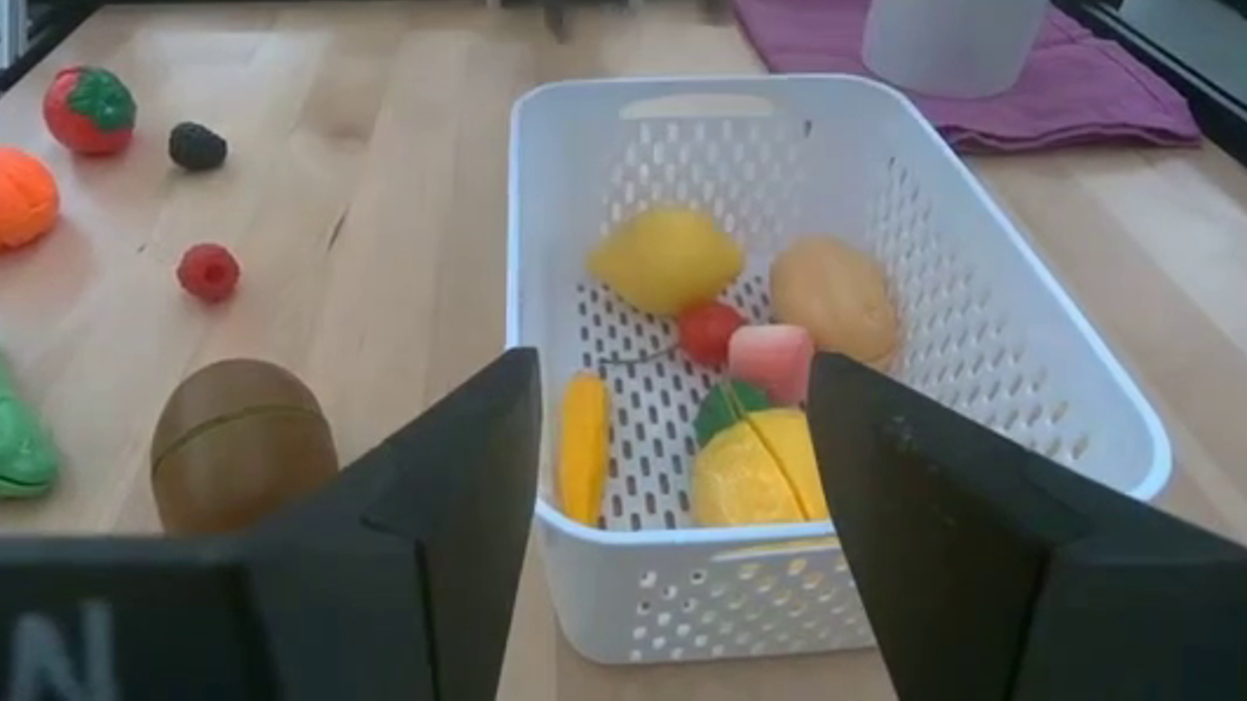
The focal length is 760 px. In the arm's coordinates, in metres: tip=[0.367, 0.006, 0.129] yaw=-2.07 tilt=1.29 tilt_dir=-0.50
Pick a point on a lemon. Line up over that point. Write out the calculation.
Lemon: pixel (666, 254)
Spot straight below the gripper: below the picture
Gap right in the picture ≈ 0.015 m
Gap up in the picture ≈ 0.167 m
Picture right, in the arm's axes = (cos(yaw), sin(yaw)) = (cos(-2.07), sin(-2.07)) = (-0.479, -0.878)
Picture up, in the arm's axes = (-sin(yaw), cos(yaw)) = (0.878, -0.479)
Move = gap right × picture right + gap up × picture up = 0.015 × (-0.479, -0.878) + 0.167 × (0.878, -0.479) = (0.139, -0.093) m
Goal = tip + move = (0.367, 0.006) + (0.139, -0.093) = (0.506, -0.087) m
Distance to move = √(0.139² + (-0.093)²) = 0.167 m
Lined up before moving (within 0.02 m)? 0.167 ≥ 0.02, so no
